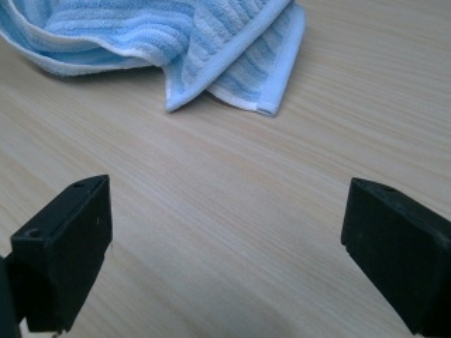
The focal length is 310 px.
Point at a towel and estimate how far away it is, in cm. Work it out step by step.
Pixel: (167, 35)
Endpoints: (28, 58), (295, 58)
Size in the image = 295 − 28 = 267 px
Actual size ≈ 18.9 cm
Depth = focal length × actual size / size in the image = 310 × 18.9 / 267 = 21.9 cm
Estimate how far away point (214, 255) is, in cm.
14.2
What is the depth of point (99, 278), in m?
0.134
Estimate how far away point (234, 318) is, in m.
0.125
